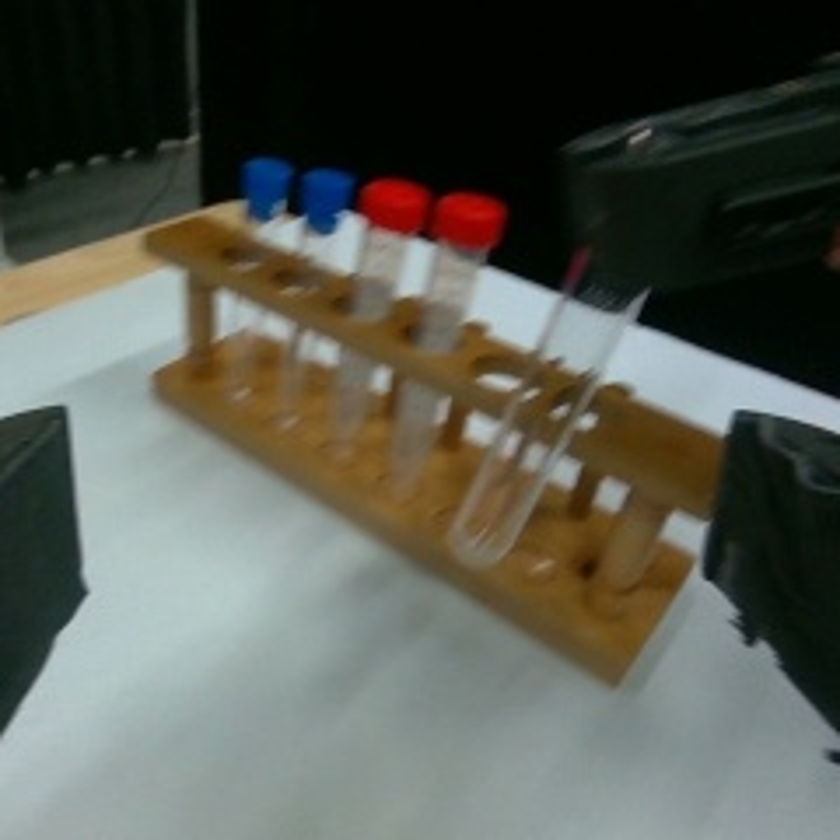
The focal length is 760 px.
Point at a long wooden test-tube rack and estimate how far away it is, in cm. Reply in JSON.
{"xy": [586, 579], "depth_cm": 27.5}
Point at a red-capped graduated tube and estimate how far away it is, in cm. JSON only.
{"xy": [467, 218], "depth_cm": 23.8}
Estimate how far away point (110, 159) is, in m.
2.379
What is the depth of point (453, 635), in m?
0.269
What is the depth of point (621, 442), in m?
0.226
